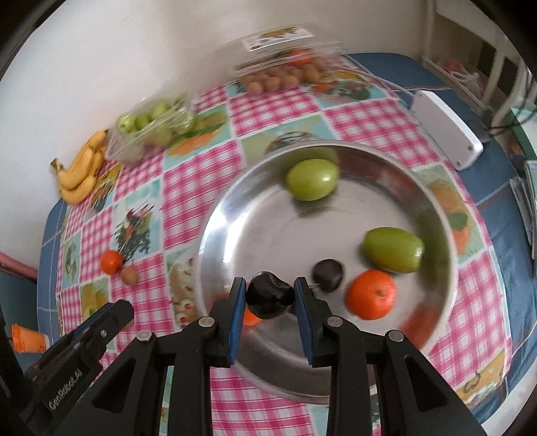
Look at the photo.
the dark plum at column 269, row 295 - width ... 1.1 inches.
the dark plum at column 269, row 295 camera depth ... 4.4 inches.
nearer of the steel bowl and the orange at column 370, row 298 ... The orange.
